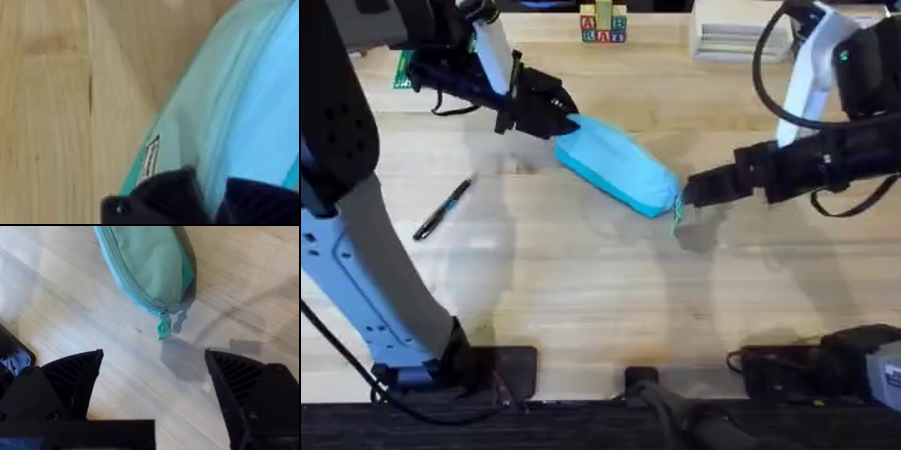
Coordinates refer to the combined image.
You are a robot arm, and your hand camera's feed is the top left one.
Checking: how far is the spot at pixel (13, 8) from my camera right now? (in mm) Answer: Close to 349 mm.
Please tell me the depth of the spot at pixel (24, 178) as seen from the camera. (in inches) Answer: It's roughly 11 in from the lens.
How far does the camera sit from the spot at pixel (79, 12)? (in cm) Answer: Approximately 35 cm.
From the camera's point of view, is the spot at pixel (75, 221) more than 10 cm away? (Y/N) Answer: Y
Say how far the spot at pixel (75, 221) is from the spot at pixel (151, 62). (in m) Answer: Around 0.12 m.
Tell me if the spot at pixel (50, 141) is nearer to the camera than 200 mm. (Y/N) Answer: N
